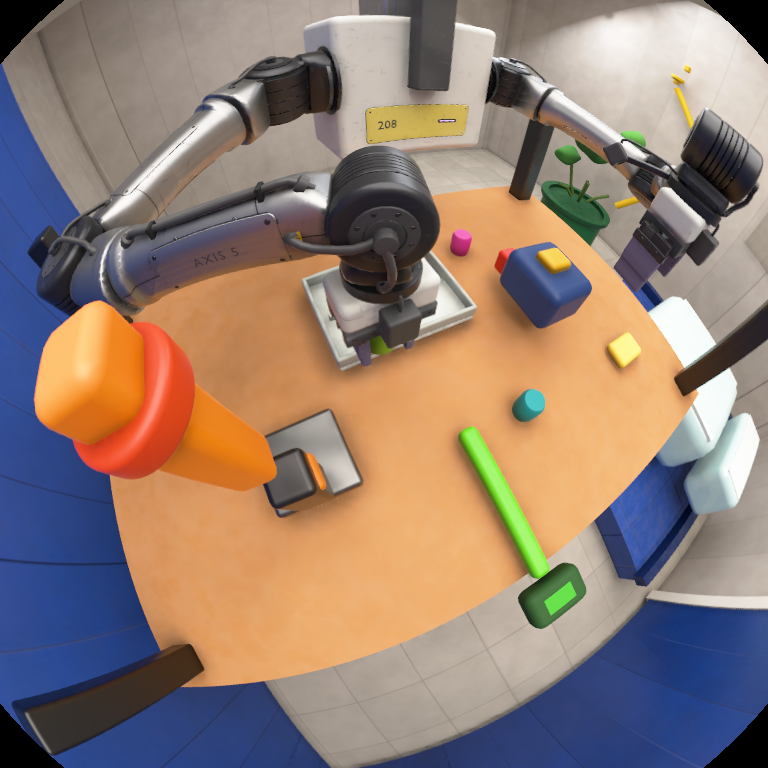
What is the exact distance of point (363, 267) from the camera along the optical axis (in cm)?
19.3

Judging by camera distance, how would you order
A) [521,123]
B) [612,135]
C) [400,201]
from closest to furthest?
[400,201], [612,135], [521,123]

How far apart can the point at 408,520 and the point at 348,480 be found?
0.107 metres

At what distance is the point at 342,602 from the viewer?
13.54 inches

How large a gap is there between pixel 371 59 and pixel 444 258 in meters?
0.433

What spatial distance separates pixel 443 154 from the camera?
7.982 ft

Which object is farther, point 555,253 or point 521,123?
point 521,123

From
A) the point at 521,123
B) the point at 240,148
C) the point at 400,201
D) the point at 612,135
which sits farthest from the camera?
the point at 521,123

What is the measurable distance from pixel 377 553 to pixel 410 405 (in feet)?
0.752

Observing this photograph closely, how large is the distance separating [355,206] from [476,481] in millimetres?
395

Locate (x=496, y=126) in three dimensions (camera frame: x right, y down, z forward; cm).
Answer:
(120.3, -275.4, 222.7)

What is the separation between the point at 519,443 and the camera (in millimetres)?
440

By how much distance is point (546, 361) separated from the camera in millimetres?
502

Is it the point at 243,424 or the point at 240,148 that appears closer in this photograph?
the point at 243,424

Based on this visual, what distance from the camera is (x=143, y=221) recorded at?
22.1 cm

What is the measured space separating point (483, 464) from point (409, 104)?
595 millimetres

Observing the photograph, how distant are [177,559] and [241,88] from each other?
701mm

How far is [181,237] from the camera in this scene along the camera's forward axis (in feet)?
0.518

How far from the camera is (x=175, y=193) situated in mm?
244

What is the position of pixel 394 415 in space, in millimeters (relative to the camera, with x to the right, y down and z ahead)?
(16, 48, 461)

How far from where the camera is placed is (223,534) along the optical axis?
1.241ft

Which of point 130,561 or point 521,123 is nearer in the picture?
point 130,561

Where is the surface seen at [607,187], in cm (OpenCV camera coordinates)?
(182.5, -160.4, 160.1)
